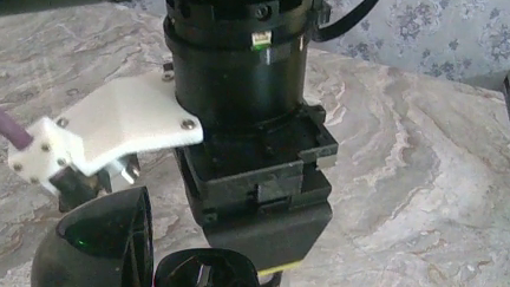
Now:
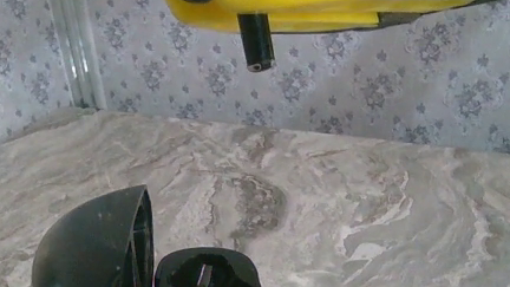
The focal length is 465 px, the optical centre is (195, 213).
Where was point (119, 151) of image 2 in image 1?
[63, 34]
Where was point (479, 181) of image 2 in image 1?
[406, 98]
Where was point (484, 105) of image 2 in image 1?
[422, 29]
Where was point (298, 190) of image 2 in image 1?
hidden
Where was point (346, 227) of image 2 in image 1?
hidden
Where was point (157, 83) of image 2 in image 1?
out of view
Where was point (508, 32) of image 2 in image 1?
out of view
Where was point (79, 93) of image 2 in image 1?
out of view
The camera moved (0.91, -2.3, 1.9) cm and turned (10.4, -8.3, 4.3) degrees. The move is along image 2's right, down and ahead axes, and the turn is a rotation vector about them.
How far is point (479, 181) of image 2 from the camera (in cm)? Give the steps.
Same point in image 1: (406, 98)
Lens distortion: small
Corrected for the turn = (406, 98) rotated by (-10.4, 8.3, -4.3) degrees = (478, 161)
Disparity in y = 161 - 181 = -20 px
Pixels from centre = 161 - 213 = -52 px
Depth = (focal length × move down - pixels from centre × move ahead) / disparity = (465 × (-2.3) - (-52) × 1.9) / (-20) = (-1069.5 - (-98.8)) / (-20) = -970.7 / (-20) = 48.5 cm
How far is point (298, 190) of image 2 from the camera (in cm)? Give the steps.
Same point in image 1: hidden, so can't triangulate
Depth ≈ 48.4 cm
